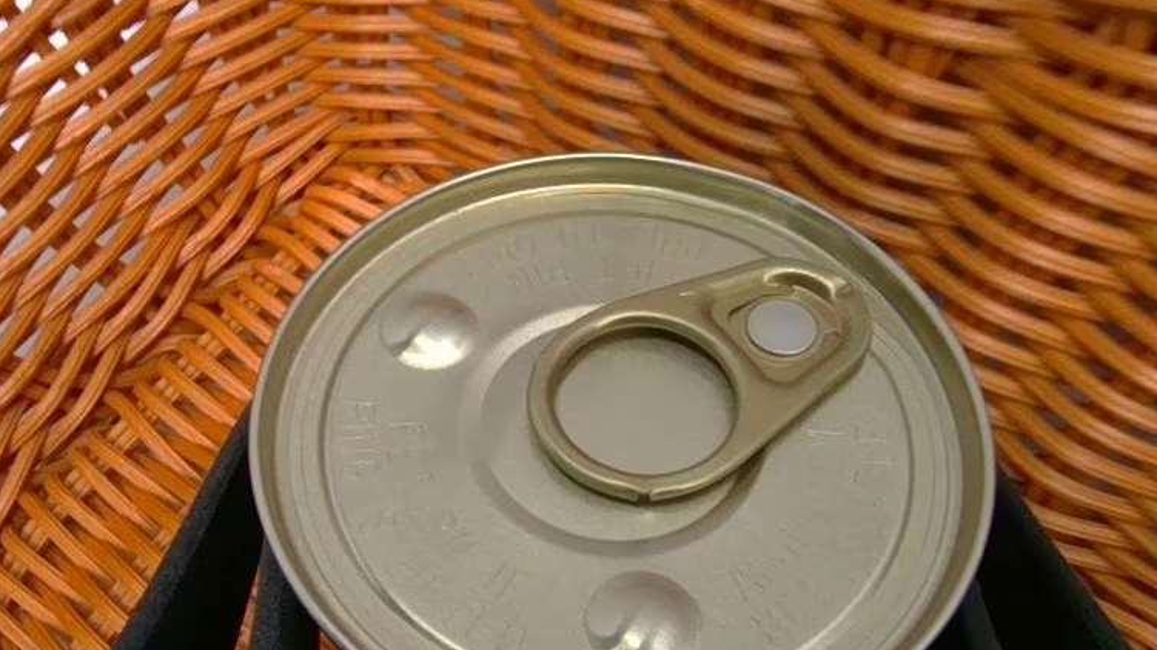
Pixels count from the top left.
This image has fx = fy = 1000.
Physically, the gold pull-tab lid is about 3.4 centimeters in length.
